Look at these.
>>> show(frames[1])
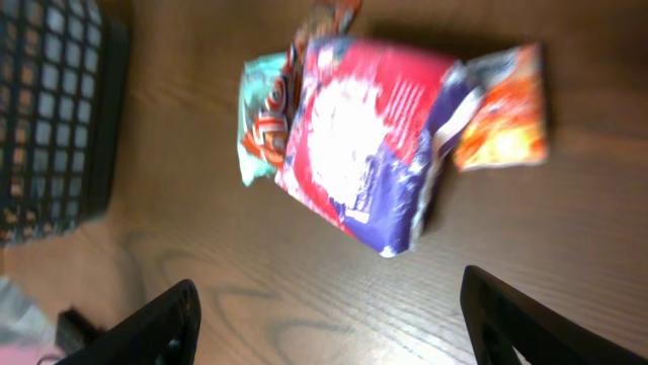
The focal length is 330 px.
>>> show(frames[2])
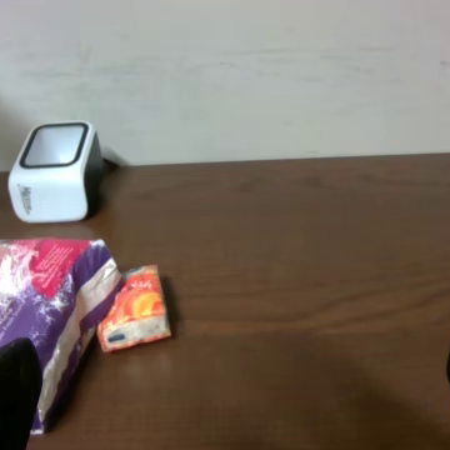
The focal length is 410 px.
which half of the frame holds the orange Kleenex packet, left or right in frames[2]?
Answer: left
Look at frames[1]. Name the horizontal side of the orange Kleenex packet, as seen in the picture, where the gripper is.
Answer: left
